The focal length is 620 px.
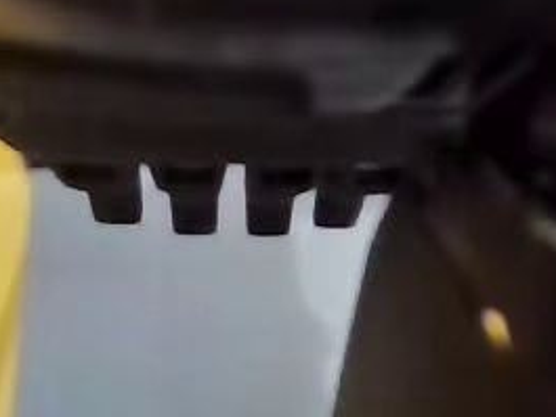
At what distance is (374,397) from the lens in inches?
2.55

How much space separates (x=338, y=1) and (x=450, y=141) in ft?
0.071

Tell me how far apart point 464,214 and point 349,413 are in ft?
0.083

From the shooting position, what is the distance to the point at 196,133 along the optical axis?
0.215 ft

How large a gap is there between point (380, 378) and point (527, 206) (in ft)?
0.074

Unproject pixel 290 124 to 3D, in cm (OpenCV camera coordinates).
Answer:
(0.1, -0.8, 6.4)

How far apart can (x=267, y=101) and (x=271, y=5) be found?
10mm

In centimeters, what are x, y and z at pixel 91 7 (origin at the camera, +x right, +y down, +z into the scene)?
(-1.4, -1.5, 4.9)

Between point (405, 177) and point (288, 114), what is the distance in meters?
0.017

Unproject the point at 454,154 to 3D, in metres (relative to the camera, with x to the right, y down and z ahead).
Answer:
(0.017, -0.005, 0.065)

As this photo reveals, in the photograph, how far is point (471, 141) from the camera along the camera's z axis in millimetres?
65

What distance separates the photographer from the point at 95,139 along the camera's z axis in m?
0.067

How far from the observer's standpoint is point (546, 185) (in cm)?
6.1

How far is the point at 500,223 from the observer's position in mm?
55

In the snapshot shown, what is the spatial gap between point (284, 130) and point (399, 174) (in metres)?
0.016

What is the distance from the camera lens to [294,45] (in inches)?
2.08

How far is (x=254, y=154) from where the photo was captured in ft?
0.232

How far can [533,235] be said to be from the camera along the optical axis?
0.052 meters
